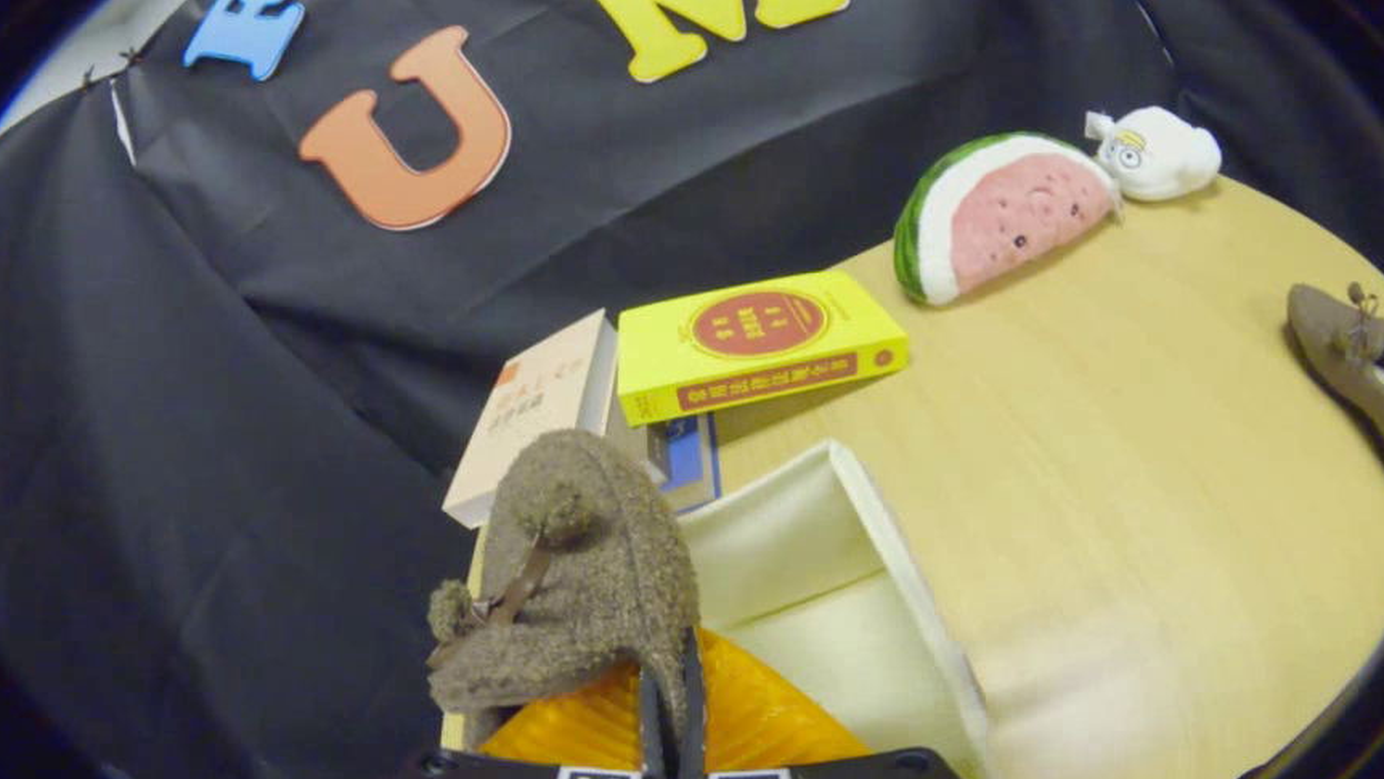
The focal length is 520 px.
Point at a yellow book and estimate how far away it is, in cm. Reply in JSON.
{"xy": [752, 342], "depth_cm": 46.2}
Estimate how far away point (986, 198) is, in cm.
41.3
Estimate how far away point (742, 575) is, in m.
0.273
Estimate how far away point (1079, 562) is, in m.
0.240
